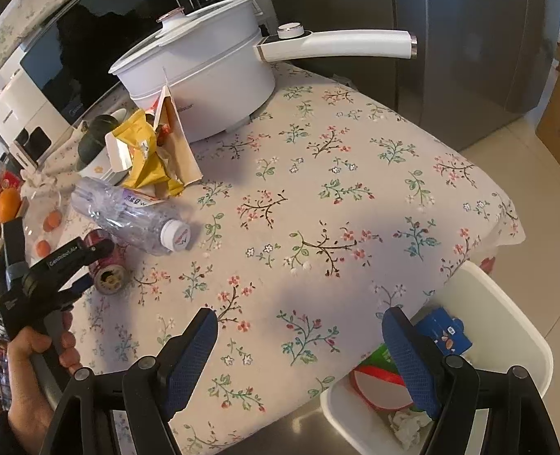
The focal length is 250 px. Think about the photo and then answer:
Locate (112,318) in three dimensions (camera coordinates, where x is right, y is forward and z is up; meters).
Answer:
(-0.220, 0.259, -0.112)

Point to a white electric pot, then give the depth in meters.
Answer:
(201, 78), 0.264 meters

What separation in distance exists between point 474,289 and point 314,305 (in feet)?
0.648

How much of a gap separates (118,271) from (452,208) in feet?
1.233

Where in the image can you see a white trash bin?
[499,317]

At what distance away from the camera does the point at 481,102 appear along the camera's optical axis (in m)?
0.404

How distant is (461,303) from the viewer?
25.7 cm

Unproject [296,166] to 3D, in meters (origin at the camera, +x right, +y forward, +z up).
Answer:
(0.018, 0.282, 0.069)

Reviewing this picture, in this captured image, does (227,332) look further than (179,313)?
No

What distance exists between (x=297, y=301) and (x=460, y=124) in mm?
560

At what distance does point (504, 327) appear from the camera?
0.638 feet

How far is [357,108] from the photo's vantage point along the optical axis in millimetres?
307

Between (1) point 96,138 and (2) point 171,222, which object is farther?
(1) point 96,138

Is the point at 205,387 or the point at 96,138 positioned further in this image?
the point at 96,138

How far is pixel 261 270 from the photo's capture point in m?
0.230

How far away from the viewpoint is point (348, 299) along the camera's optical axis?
7.60 inches

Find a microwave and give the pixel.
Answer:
(73, 38)

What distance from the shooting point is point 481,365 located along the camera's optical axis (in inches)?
10.49

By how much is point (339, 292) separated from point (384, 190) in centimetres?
11.2

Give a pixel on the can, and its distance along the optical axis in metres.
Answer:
(107,263), 0.247 metres

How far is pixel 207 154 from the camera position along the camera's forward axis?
34.4 centimetres
